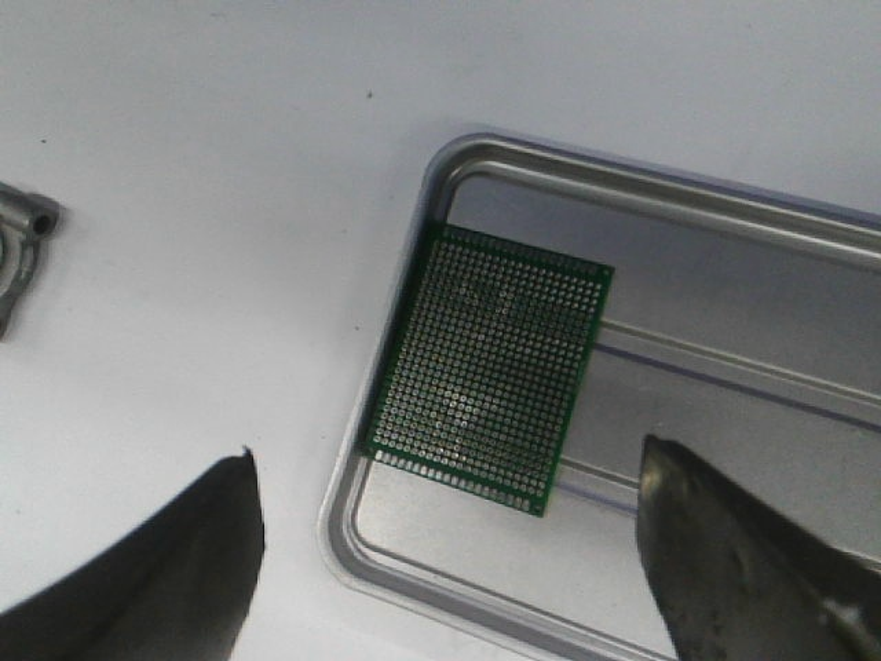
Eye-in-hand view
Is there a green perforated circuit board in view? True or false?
True

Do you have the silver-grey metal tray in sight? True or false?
True

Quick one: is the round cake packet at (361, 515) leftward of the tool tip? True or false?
I can't find the round cake packet in this picture.

